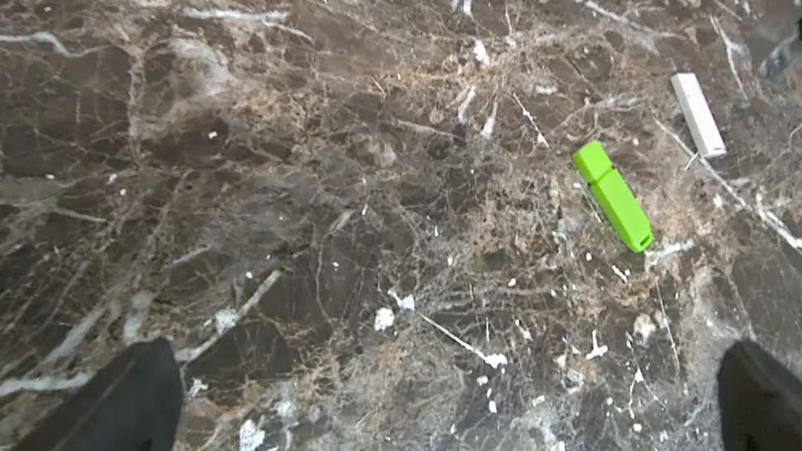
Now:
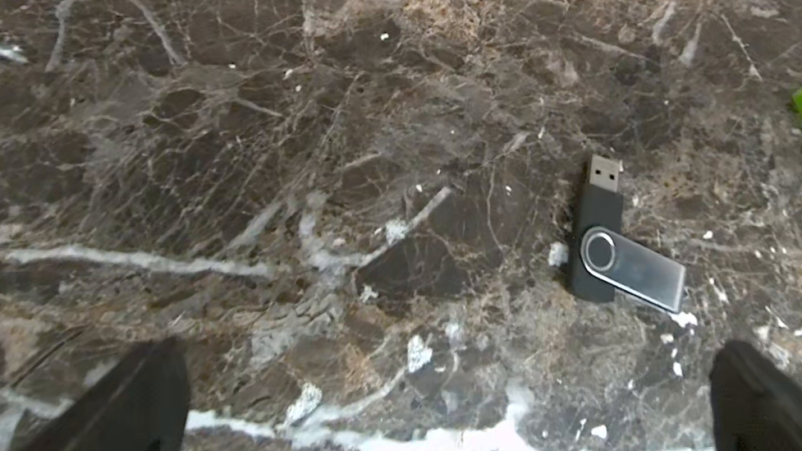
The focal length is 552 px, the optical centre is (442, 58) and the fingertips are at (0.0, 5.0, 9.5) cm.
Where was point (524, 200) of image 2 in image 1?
[350, 273]
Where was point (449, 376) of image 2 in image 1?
out of view
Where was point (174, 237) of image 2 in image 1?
out of view
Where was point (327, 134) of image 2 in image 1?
[153, 234]
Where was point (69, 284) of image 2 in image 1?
out of view
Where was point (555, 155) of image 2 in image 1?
[378, 228]
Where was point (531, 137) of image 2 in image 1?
[355, 214]
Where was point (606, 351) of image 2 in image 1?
[429, 402]
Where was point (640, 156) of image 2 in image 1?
[452, 220]
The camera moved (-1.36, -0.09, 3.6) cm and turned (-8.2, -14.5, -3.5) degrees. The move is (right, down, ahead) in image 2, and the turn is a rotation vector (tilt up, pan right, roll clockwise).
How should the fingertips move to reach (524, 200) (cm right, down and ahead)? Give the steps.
Same point in image 1: (350, 273)
Lens distortion: small
With the camera's turn undone = (350, 273) rotated by (8.2, 14.5, 3.5) degrees = (482, 183)
Parallax in x = 482 − 524 = -42 px
Pixels from centre = 482 − 442 = 40 px
Depth = (focal length × move right − pixels from centre × move ahead) ÷ parallax = (552 × (-1.36) − 40 × 3.6) ÷ (-42) = (-750.72 − 144) ÷ (-42) = -894.72 ÷ (-42) = 21.3 cm
Right of the camera ≈ 3.2 cm
Down from the camera ≈ 5.1 cm
From the fingertips = (right, down, depth) − fingertips = (3.2, 5.1, 21.3) − (0.0, 5.0, 9.5) = (3.2, 0.1, 11.8) cm
Between the fingers? no
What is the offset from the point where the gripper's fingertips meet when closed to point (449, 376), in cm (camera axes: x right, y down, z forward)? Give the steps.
Same point in image 1: out of view, so can't triangulate
Estimated depth ≈ 19.1 cm
Right of the camera ≈ 0.2 cm
Down from the camera ≈ 10.3 cm
From the fingertips = (right, down, depth) − fingertips = (0.2, 10.3, 19.1) − (0.0, 5.0, 9.5) = (0.2, 5.3, 9.6) cm
Between the fingers? no
